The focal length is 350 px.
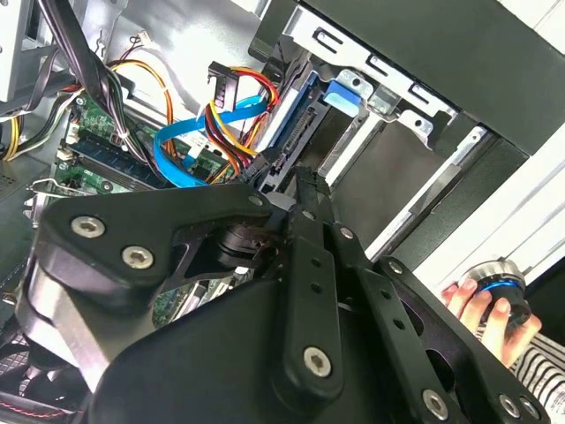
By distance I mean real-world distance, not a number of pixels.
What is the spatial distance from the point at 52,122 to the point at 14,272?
0.628 feet

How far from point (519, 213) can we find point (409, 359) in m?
0.377

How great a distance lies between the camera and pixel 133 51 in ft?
0.955

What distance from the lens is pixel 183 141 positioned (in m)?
0.293

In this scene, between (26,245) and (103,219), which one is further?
(26,245)

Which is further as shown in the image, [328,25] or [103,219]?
[328,25]

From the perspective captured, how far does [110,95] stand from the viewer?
0.234m

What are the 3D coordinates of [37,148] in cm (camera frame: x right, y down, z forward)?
(-23.7, -6.0, 33.8)

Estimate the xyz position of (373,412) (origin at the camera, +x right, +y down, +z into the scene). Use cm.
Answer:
(1.8, 3.9, 6.7)

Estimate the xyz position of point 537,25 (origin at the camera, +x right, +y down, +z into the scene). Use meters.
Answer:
(0.211, -0.153, 0.286)

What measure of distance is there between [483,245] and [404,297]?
1.129 ft

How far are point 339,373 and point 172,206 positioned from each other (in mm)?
56

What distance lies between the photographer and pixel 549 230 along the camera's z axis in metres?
0.382

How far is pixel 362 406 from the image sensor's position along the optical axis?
6.7cm

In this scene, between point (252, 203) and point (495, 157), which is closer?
point (252, 203)

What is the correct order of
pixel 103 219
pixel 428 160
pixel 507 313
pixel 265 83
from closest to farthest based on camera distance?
pixel 103 219 → pixel 428 160 → pixel 265 83 → pixel 507 313

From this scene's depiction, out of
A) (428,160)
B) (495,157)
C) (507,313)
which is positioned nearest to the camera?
(495,157)

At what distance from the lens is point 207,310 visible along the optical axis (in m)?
0.071

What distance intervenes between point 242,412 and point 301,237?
57 millimetres

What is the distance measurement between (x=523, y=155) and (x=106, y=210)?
16.6 cm

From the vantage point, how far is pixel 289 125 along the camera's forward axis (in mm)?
178

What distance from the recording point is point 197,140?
0.278 metres

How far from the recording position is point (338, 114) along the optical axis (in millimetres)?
168
